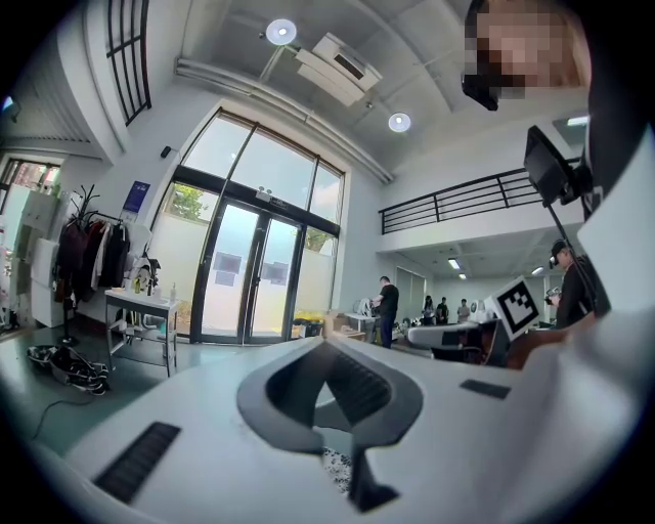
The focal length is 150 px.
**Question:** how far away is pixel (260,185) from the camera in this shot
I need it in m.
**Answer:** About 2.629 m

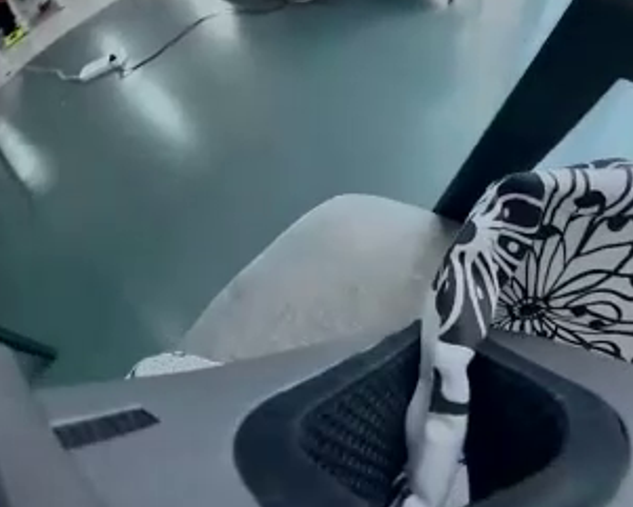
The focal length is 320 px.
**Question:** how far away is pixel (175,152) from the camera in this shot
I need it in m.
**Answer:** About 0.957 m

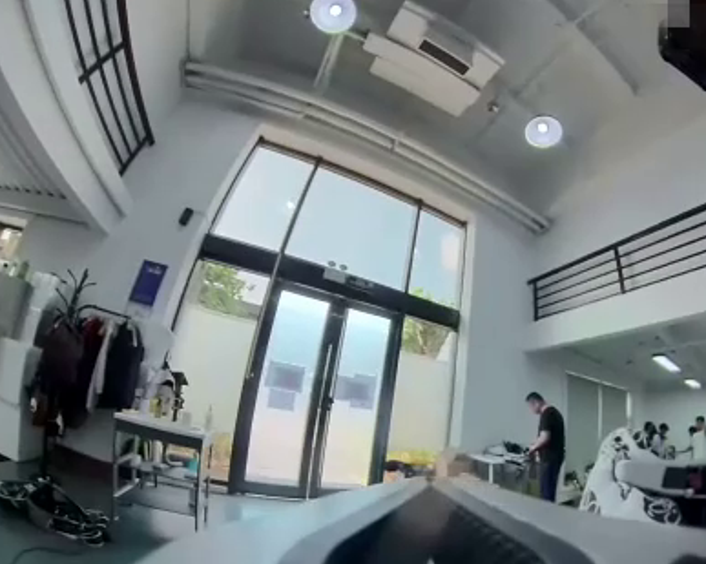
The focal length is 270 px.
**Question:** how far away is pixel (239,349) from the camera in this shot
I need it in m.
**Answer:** About 2.967 m

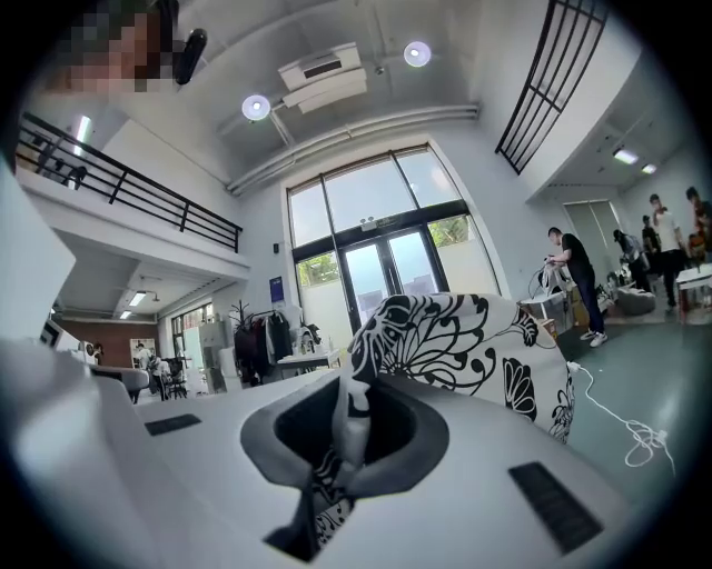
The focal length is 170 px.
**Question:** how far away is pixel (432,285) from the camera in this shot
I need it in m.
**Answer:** About 2.594 m

